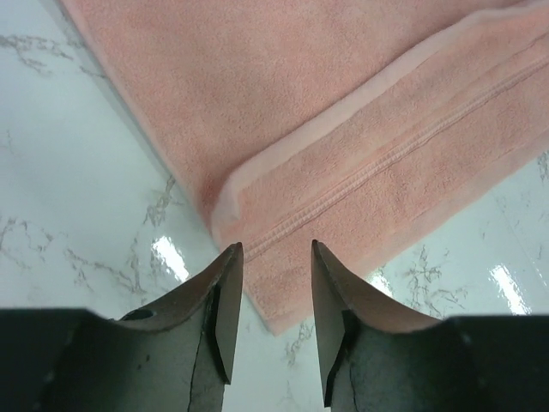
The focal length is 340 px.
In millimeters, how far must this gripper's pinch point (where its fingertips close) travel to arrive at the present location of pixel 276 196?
92

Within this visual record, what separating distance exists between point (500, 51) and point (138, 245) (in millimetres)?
317

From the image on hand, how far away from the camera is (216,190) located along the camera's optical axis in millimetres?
224

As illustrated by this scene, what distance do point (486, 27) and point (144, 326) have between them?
0.318 meters

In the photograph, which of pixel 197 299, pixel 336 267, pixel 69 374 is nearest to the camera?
pixel 69 374

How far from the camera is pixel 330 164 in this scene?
24.1 cm

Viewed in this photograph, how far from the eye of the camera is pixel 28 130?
0.209 m

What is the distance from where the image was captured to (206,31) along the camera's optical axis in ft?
0.712

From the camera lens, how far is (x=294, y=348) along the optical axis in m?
0.250

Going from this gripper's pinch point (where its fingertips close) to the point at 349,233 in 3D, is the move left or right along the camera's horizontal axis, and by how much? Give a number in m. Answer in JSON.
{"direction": "right", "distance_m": 0.054}

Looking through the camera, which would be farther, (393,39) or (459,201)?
(459,201)

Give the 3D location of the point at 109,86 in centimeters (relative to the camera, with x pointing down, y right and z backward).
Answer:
(-7.9, -11.1, -21.8)

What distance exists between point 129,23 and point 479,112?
0.268 metres

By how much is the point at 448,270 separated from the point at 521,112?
0.482 ft

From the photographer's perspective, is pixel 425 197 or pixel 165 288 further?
pixel 425 197

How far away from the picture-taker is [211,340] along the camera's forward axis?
0.081m

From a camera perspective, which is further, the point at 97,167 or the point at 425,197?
the point at 425,197

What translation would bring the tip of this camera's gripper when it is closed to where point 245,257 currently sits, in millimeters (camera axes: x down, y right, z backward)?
(16, -22, -88)

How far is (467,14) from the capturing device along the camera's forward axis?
0.843ft

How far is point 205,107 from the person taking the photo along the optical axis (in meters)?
0.219

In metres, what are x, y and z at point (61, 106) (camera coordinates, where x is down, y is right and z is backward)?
(-0.064, -0.139, -0.212)

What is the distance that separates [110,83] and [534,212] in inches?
13.83

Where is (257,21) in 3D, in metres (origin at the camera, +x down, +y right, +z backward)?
(-0.124, -0.014, -0.223)

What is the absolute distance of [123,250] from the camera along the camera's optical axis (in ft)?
0.731

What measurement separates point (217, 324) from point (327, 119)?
0.594ft

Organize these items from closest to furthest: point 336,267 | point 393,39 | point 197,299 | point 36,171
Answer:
point 197,299, point 336,267, point 36,171, point 393,39

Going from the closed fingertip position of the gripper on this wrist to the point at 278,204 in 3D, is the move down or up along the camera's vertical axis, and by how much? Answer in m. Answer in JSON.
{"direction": "up", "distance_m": 0.020}
